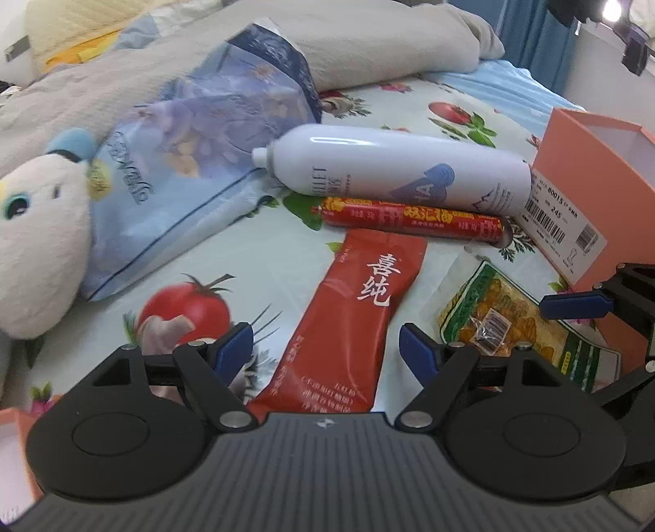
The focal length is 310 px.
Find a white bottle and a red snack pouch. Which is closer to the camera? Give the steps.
White bottle: pixel (317, 159), depth ≈ 21.8 cm
Red snack pouch: pixel (328, 368), depth ≈ 15.1 cm
Depths: 15.1 < 21.8
Closer to the camera: red snack pouch
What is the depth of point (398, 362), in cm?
16.6
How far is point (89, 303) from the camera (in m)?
0.17
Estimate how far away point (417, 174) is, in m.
0.22
